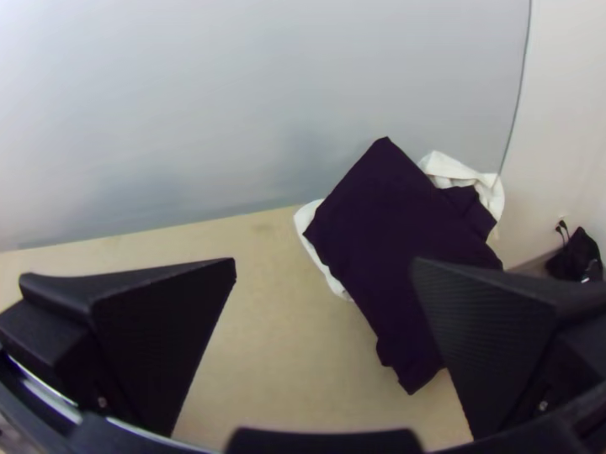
[request] What's the distance from my viewpoint to point (x=549, y=338)? Tell me briefly.
[reply] Judging by eye, point (x=549, y=338) is 3.7 centimeters from the camera.
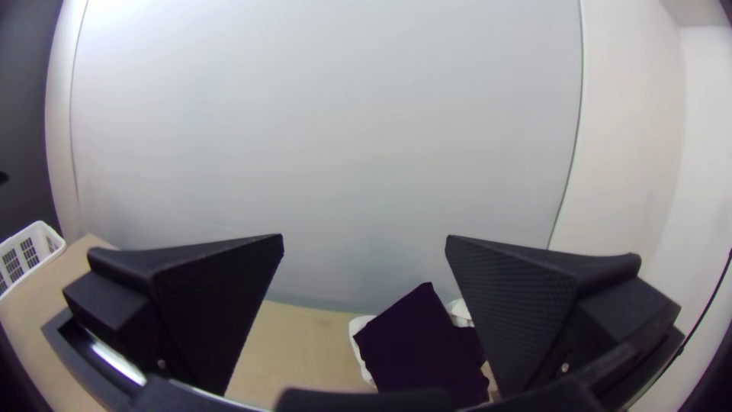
[request] What's the distance from my viewpoint to point (x=518, y=91)? Tell me briefly.
[reply] Judging by eye, point (x=518, y=91) is 52.3 centimeters from the camera.
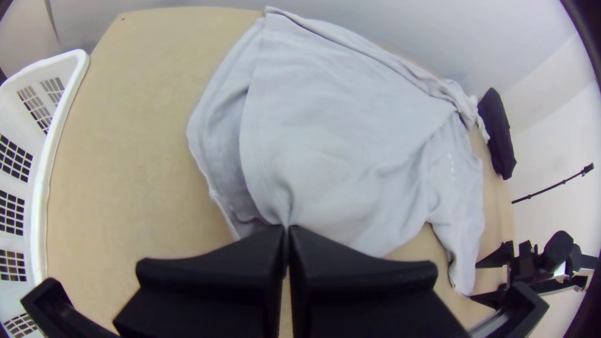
[request] What's the distance from my viewpoint to point (x=220, y=206)? Tell me briefly.
[reply] Judging by eye, point (x=220, y=206) is 19.7 centimeters from the camera.
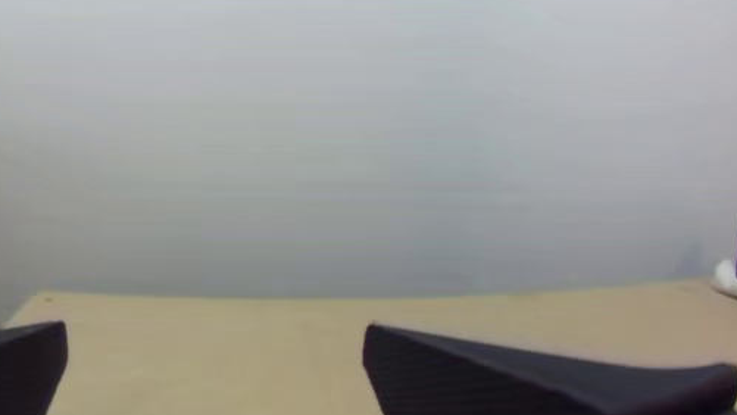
[request] What's the distance from my viewpoint to point (x=627, y=66)? Tell me briefly.
[reply] Judging by eye, point (x=627, y=66) is 76.3 centimeters from the camera.
